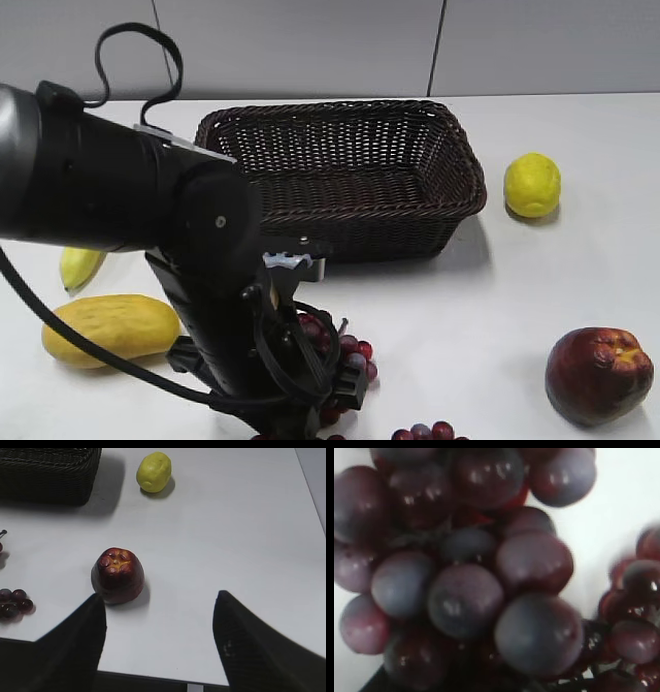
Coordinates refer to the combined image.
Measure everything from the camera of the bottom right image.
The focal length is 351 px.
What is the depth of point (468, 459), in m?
0.088
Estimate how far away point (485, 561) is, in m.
0.093
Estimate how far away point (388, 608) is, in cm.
8.9
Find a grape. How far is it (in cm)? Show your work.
Pixel: (458, 595)
Opposite edges: (435, 579), (491, 621)
Apparent size = √((491 − 435)² + (621 − 579)²) = 70 px
True size ≈ 1.7 cm
Depth = focal length × true size ÷ apparent size = 351 × 1.7 ÷ 70 = 8.5 cm
